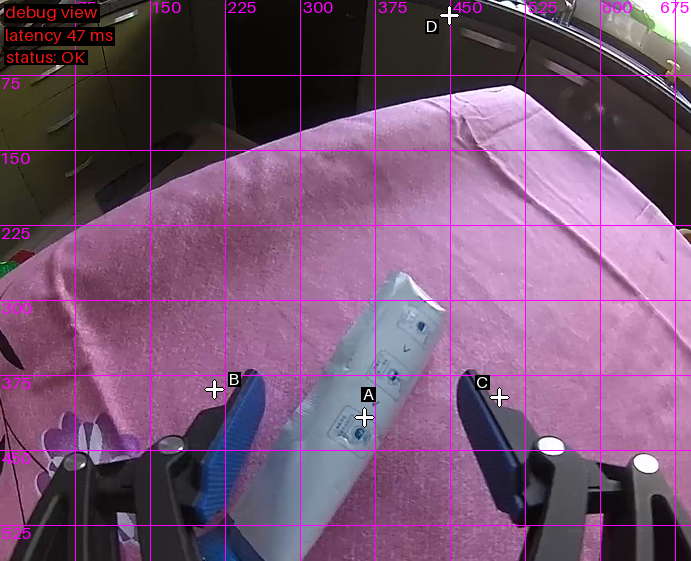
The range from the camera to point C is 127 millimetres.
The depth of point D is 568 millimetres.
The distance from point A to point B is 61 millimetres.
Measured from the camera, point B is 122 millimetres away.
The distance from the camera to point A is 96 millimetres.
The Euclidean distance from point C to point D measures 771 millimetres.
